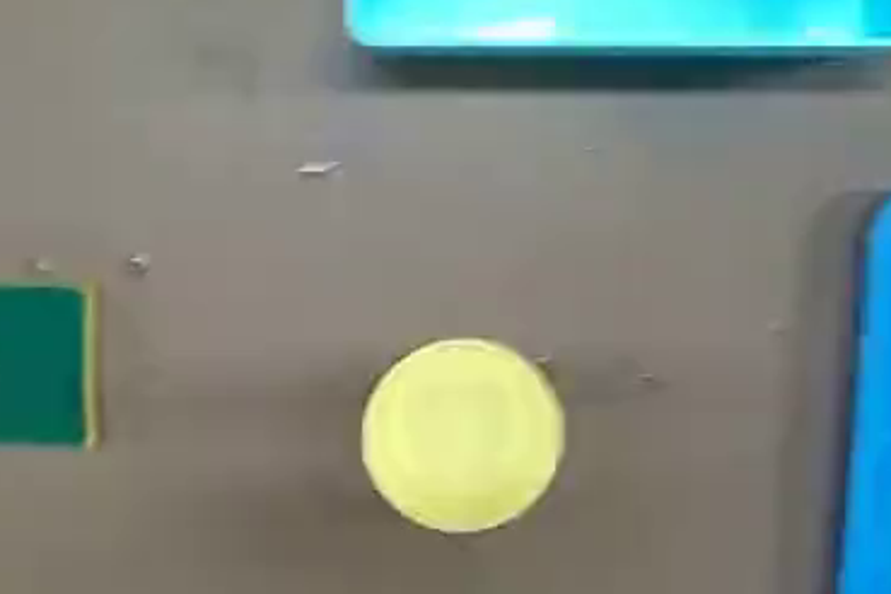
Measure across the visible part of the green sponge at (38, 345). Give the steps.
Physical size: about 10.4 cm
Edges: (38, 286), (38, 443)
Size in the image = 443 - 286 = 157 px
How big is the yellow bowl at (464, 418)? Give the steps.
Physical size: about 12.2 cm
Edges: (363, 435), (563, 435)
Size in the image = 563 - 363 = 200 px
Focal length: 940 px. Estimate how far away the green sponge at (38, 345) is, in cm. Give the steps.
Distance = focal length * physical size / size in the image = 940 * 10.4 / 157 = 62.3 cm
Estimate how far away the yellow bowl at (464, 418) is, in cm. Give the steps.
Distance = focal length * physical size / size in the image = 940 * 12.2 / 200 = 57.3 cm
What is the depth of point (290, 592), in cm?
63.1
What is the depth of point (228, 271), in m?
0.598
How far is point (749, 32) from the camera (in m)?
0.572
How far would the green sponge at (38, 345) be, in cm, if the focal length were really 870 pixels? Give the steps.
Distance = focal length * physical size / size in the image = 870 * 10.4 / 157 = 57.6 cm
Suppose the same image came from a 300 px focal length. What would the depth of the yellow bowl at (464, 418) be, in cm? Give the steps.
Distance = focal length * physical size / size in the image = 300 * 12.2 / 200 = 18.3 cm
